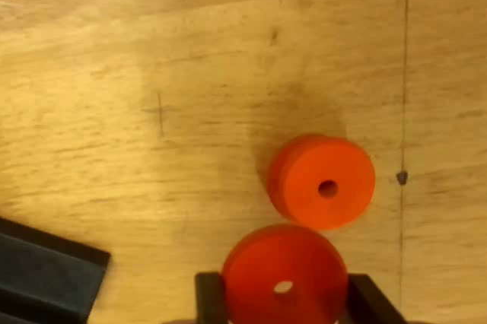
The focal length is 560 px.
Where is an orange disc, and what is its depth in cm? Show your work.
Pixel: (321, 167)
Opposite edges: (269, 174), (373, 191)
Apparent span = √((373 - 269)² + (191 - 174)²) = 105 px
Actual span ≈ 4.0 cm
Depth = focal length × actual span / apparent span = 560 × 4.0 / 105 = 21.3 cm
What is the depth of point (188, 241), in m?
0.246
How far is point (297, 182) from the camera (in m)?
0.208
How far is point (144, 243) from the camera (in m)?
0.247
